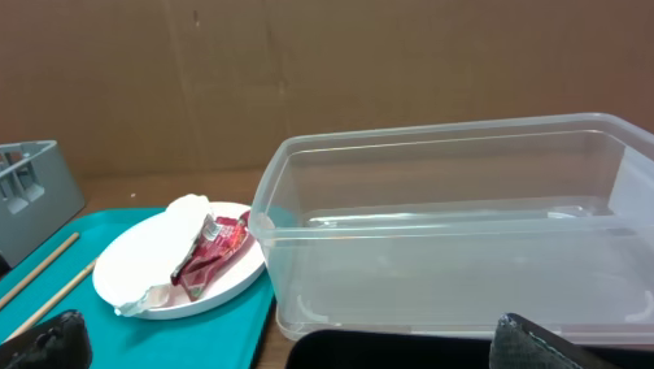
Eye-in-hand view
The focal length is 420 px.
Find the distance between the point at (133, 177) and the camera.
approximately 0.683 m
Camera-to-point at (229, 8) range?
approximately 0.562 m
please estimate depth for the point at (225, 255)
approximately 0.417 m
